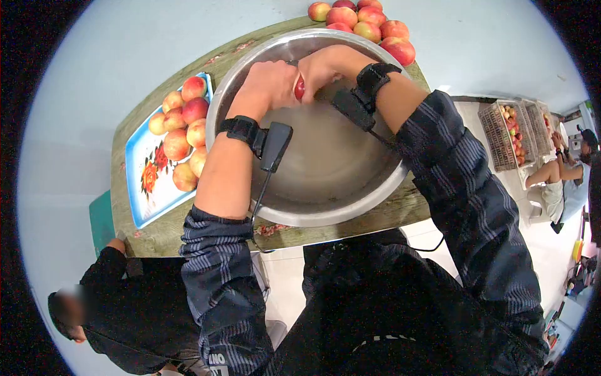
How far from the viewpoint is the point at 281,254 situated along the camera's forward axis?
4.953ft

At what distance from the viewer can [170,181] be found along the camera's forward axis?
16.28 inches

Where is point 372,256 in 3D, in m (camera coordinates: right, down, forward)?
(0.142, 0.134, 0.417)

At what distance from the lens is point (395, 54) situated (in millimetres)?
280

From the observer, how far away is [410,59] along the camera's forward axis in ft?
0.934

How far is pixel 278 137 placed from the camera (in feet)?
0.832

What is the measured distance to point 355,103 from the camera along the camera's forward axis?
0.235 metres

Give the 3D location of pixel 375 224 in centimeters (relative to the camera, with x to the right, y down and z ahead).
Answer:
(12.1, 4.7, 34.3)

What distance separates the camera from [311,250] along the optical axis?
1.649 feet

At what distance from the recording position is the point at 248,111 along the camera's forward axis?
0.782 ft

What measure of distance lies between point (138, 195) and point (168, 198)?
7.27 inches

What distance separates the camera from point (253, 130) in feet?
0.786

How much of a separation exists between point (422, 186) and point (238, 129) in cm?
24.4

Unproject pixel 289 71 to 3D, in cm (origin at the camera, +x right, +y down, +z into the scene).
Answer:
(-3.5, -21.1, 26.8)
